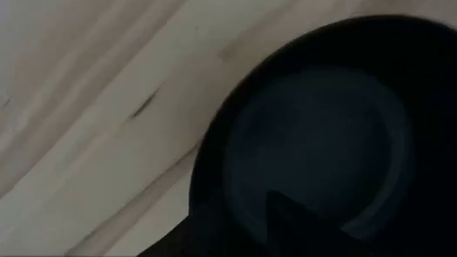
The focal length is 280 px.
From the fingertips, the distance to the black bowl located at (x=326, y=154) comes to 8.6 cm.
